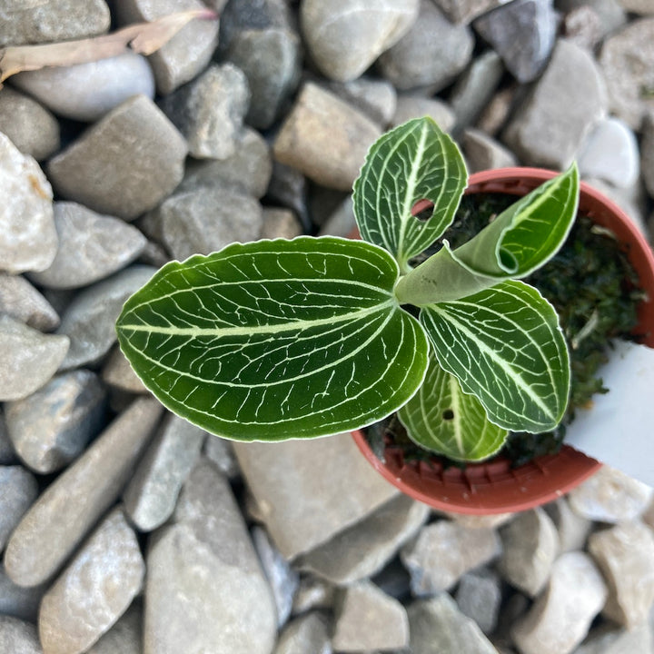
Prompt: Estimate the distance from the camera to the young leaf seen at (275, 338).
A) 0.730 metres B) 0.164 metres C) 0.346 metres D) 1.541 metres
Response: B)

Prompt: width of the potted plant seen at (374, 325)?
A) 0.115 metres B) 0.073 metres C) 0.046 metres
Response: B)

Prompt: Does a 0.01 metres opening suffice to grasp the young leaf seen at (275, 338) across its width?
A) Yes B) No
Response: B)

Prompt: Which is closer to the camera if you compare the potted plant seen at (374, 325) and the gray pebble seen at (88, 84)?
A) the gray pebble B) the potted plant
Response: B)

